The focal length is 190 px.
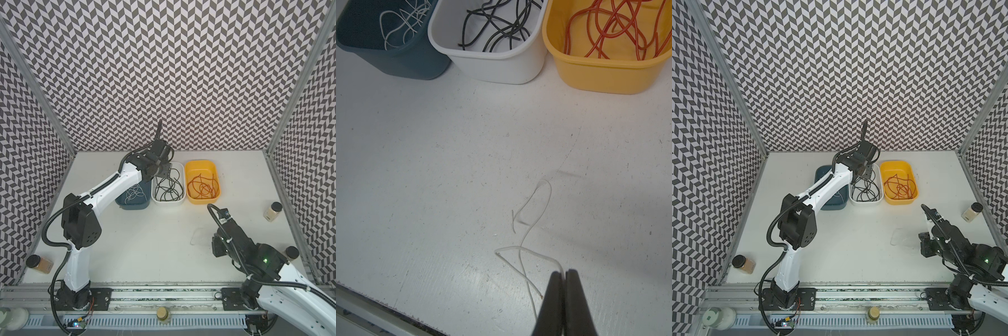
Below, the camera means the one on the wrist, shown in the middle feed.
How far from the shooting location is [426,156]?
35.1cm

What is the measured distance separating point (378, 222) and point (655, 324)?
389mm

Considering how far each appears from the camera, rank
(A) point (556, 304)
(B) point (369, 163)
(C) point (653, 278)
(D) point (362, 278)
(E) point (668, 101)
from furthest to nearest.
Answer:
1. (B) point (369, 163)
2. (D) point (362, 278)
3. (E) point (668, 101)
4. (C) point (653, 278)
5. (A) point (556, 304)

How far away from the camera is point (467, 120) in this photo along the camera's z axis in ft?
1.11

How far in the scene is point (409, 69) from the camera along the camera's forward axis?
1.183 feet

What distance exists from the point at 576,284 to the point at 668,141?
223 mm

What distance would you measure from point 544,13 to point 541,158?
17.5 cm

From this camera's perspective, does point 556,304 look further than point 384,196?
No

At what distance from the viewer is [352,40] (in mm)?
402

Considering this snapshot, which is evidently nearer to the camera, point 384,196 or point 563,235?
point 563,235

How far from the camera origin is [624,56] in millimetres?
240

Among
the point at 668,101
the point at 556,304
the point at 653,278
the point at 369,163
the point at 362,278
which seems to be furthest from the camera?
the point at 369,163

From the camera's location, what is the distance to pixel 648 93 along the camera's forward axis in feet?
0.72

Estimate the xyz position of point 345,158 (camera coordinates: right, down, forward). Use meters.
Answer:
(-0.267, -0.016, 0.424)

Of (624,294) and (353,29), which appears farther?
(353,29)

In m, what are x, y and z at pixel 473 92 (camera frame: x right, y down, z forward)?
(-0.047, -0.122, 0.353)

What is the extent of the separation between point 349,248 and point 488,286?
0.24 meters

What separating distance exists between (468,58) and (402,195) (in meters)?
0.22

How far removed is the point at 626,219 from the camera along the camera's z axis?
0.615 ft

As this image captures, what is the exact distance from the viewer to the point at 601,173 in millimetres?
217

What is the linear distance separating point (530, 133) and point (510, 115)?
47 mm

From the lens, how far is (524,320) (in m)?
0.21

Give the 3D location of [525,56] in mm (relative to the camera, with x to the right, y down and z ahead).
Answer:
(32, -145, 262)
